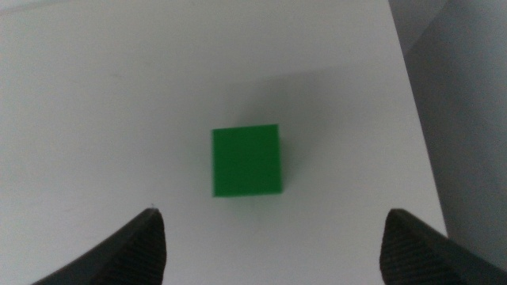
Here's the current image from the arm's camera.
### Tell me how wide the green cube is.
0.049 m

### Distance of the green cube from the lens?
0.259 m

